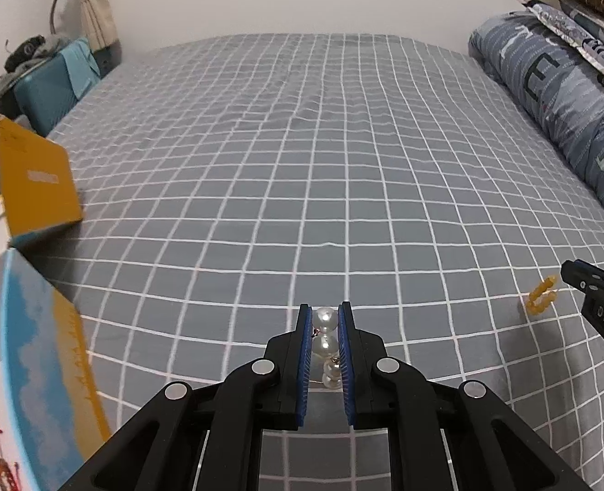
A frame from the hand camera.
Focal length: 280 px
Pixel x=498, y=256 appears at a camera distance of 0.275 m.
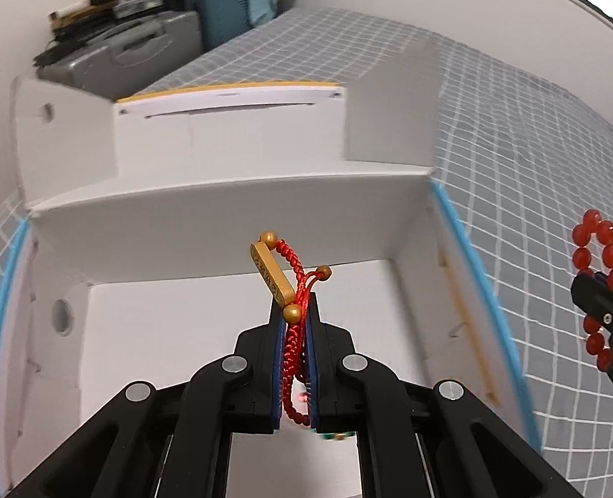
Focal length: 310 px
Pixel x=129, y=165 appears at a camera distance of 0.378 m.
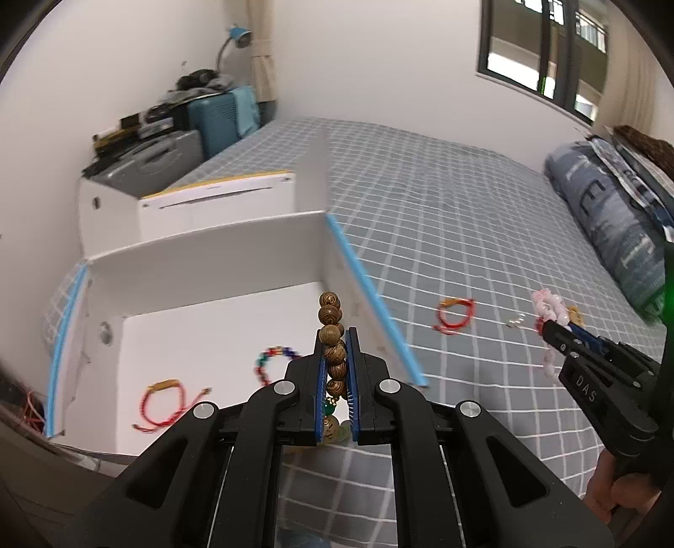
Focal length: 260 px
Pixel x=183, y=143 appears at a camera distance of 0.735 m.
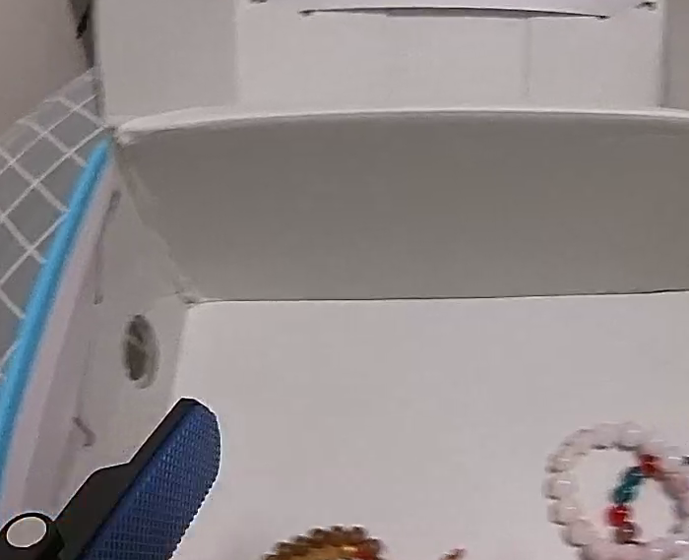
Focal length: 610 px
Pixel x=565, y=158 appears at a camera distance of 0.238 m.
